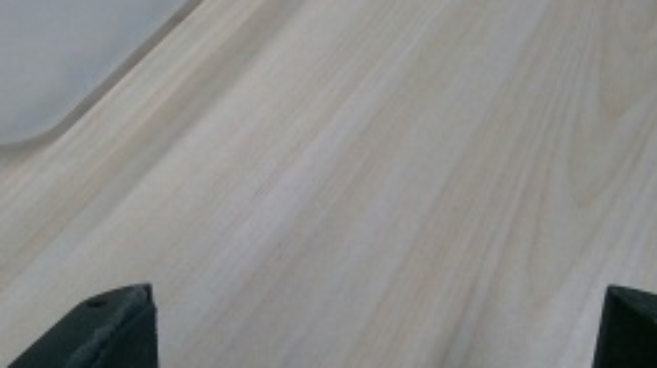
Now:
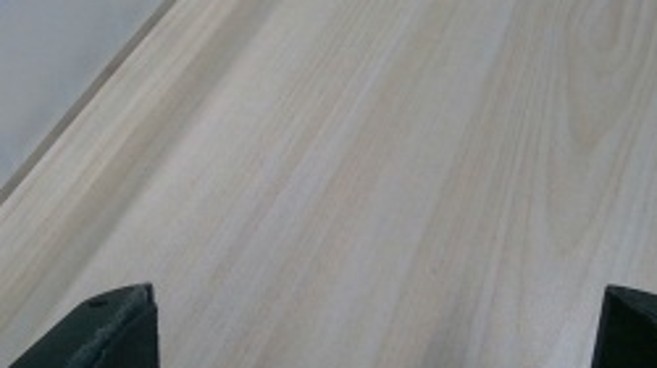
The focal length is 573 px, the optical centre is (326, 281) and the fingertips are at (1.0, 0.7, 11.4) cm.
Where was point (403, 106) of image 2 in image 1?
[439, 68]
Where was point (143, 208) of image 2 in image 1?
[196, 137]
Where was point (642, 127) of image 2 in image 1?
out of view
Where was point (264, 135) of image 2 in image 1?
[309, 83]
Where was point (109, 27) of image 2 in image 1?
out of view
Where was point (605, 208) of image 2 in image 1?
[625, 170]
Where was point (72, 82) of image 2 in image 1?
[144, 22]
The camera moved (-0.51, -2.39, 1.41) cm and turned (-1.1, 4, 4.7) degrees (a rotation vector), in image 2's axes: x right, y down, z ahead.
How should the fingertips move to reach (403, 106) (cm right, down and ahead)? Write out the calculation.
In image 1: (439, 68)
Lens distortion: small
Without the rotation = (439, 68) rotated by (1.1, -4, -4.7) degrees = (381, 51)
Shift in y = 51 − 106 = -55 px
Pixels from centre = 51 − 281 = -230 px
Depth = (focal length × move down − pixels from centre × move ahead) ÷ shift = (573 × (-2.39) − (-230) × 1.41) ÷ (-55) = (-1369.47 − (-324.3)) ÷ (-55) = -1045.17 ÷ (-55) = 19.0 cm
Right of the camera = (x − centre x) × depth ÷ focal length = (403 − 326) × 19.0 ÷ 573 = 2.6 cm
Down from the camera = (y − centre y) × depth ÷ focal length = (106 − 281) × 19.0 ÷ 573 = -5.8 cm
From the fingertips = (right, down, depth) − fingertips = (2.6, -5.8, 19.0) − (1.0, 0.7, 11.4) = (1.6, -6.5, 7.6) cm
Between the fingers? no
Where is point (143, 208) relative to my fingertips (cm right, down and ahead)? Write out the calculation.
In image 1: (196, 137)
Lens distortion: small
Without the rotation = (196, 137) rotated by (1.1, -4, -4.7) degrees = (140, 135)
Shift in y = 135 − 208 = -73 px
Pixels from centre = 135 − 281 = -146 px
Depth = (focal length × move down − pixels from centre × move ahead) ÷ shift = (573 × (-2.39) − (-146) × 1.41) ÷ (-73) = (-1369.47 − (-205.86)) ÷ (-73) = -1163.61 ÷ (-73) = 15.9 cm
Right of the camera = (x − centre x) × depth ÷ focal length = (143 − 326) × 15.9 ÷ 573 = -5.1 cm
Down from the camera = (y − centre y) × depth ÷ focal length = (208 − 281) × 15.9 ÷ 573 = -2.0 cm
From the fingertips = (right, down, depth) − fingertips = (-5.1, -2.0, 15.9) − (1.0, 0.7, 11.4) = (-6.1, -2.7, 4.5) cm
Between the fingers? no
